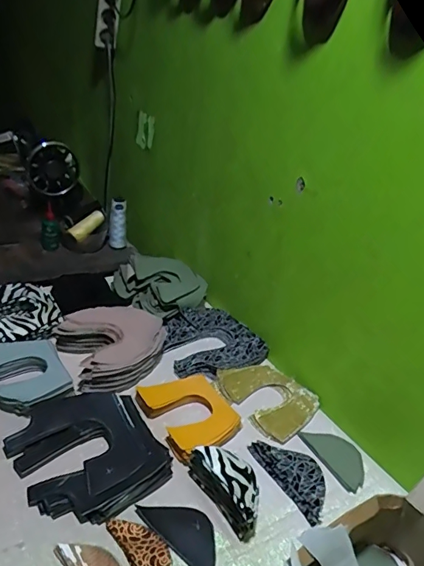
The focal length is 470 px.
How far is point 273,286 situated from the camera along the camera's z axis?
0.89 meters

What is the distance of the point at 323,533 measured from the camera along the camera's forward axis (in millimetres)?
486

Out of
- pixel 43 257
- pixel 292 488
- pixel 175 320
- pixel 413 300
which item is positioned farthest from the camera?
pixel 43 257

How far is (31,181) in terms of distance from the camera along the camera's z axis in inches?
44.60

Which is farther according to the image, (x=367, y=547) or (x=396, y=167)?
(x=396, y=167)

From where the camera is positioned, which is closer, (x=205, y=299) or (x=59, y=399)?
(x=59, y=399)

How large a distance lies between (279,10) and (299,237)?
0.34 meters

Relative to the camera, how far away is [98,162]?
129.0 cm

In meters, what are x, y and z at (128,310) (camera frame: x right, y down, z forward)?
(-0.162, 0.053, 0.896)

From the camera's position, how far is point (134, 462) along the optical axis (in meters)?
0.62

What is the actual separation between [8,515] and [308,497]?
0.40 metres

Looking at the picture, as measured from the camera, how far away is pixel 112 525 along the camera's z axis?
0.56 metres

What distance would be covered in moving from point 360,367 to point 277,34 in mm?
539

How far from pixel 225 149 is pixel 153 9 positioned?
1.268 ft

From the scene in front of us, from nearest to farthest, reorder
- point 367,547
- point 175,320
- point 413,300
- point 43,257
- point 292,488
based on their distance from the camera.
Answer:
point 367,547 → point 292,488 → point 413,300 → point 175,320 → point 43,257

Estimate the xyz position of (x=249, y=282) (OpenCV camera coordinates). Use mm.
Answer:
(71, 0, 925)

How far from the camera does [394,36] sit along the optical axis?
61.1cm

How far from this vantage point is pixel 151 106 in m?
1.15

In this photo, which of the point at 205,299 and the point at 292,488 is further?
the point at 205,299

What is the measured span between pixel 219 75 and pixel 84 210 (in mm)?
489

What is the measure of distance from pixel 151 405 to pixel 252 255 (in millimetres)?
349

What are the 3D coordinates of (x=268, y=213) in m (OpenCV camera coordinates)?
(0.099, -0.121, 0.858)

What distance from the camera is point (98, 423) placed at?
0.68 m
